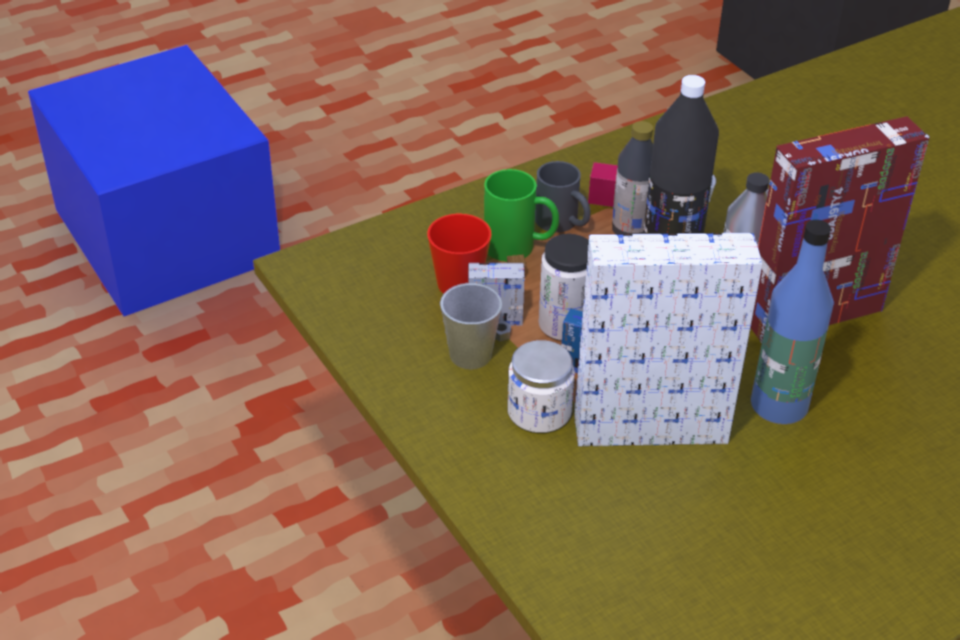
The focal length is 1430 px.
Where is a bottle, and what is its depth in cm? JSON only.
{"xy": [795, 333], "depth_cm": 177.8}
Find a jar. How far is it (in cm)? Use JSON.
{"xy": [540, 386], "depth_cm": 181.0}
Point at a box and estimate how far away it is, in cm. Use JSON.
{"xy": [664, 337], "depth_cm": 172.6}
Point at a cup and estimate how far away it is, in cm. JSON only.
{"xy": [457, 247], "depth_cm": 208.2}
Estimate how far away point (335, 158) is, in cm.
355.2
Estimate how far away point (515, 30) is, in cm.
400.7
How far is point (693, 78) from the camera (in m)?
1.927
